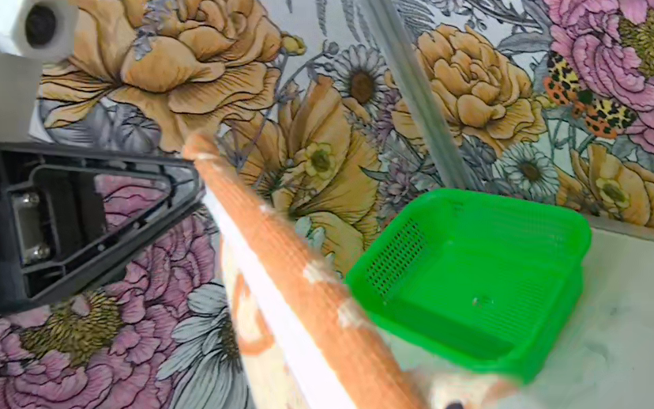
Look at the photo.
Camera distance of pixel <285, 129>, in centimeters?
Roughly 89.9cm.
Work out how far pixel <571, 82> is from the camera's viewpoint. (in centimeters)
Estimated at 71.3cm.
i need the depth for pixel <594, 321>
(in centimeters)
Pixel <594, 321> sits about 69.2cm away.
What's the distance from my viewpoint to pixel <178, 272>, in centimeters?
About 85.7cm.
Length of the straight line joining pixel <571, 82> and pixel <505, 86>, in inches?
I'd say 5.4in.
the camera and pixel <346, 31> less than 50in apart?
yes
